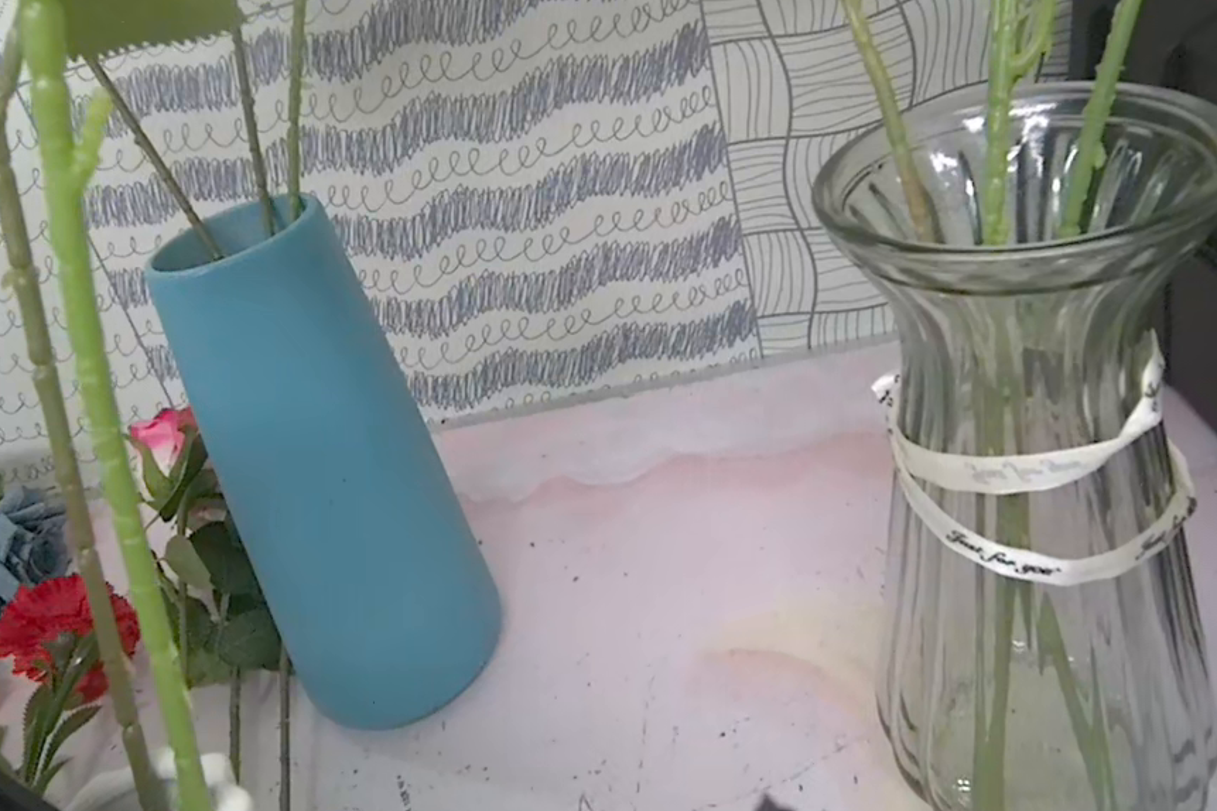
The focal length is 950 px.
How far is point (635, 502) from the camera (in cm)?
51.4
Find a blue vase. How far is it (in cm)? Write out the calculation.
Pixel: (344, 507)
Endpoints: (215, 214), (432, 712)
Span in the image = √((432 - 215)² + (712 - 214)²) = 543 px
Actual span ≈ 22.1 cm
Depth = focal length × actual span / span in the image = 950 × 22.1 / 543 = 38.7 cm
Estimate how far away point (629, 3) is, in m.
0.53
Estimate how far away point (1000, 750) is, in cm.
28.5
